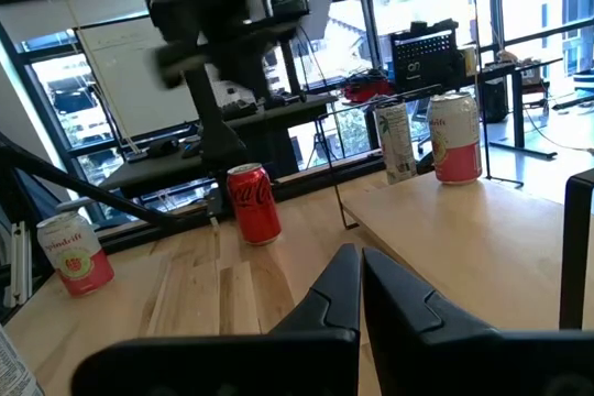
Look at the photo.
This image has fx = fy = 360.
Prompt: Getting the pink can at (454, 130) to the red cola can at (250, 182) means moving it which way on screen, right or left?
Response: left

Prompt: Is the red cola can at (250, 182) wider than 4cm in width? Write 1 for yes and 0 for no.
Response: 1

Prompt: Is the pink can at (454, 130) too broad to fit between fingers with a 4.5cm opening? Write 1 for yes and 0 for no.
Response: 1

